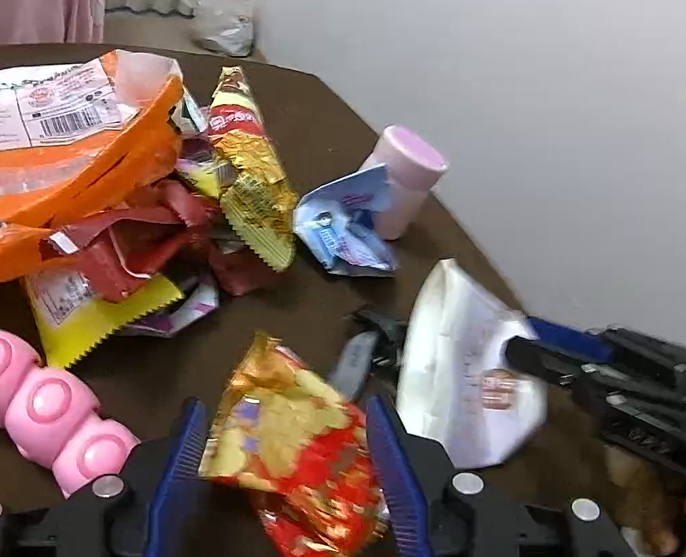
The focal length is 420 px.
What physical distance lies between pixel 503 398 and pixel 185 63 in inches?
15.65

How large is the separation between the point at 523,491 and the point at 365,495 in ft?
0.433

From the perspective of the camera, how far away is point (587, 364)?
0.178 meters

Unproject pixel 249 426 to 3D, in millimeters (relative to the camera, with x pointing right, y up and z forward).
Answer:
(-30, -49, 128)

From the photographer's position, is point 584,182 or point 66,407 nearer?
point 66,407

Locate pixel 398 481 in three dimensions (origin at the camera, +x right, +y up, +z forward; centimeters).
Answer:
(1.3, -4.4, 8.3)

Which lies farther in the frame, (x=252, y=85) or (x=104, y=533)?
(x=252, y=85)

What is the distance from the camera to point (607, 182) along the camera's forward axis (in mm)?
564

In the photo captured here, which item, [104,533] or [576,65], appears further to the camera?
[576,65]

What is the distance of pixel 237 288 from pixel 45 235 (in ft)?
0.317

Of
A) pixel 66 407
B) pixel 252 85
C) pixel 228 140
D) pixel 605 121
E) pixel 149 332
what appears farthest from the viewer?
pixel 605 121

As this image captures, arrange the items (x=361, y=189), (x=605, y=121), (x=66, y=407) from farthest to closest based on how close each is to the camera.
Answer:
(x=605, y=121), (x=361, y=189), (x=66, y=407)

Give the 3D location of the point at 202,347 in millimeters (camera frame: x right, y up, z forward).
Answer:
(-59, -29, 166)

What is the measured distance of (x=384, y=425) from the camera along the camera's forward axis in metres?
0.101

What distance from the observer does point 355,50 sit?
1071 mm

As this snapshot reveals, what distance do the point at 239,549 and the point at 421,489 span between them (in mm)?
85

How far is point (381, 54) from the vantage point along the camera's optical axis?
98.9cm

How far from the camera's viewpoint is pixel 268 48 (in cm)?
150.9

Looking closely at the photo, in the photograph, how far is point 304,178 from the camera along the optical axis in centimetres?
30.2

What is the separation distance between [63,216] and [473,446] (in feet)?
0.654

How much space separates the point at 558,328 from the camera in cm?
21.6

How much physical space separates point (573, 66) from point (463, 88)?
0.869 feet

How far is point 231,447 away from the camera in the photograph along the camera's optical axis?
0.123m
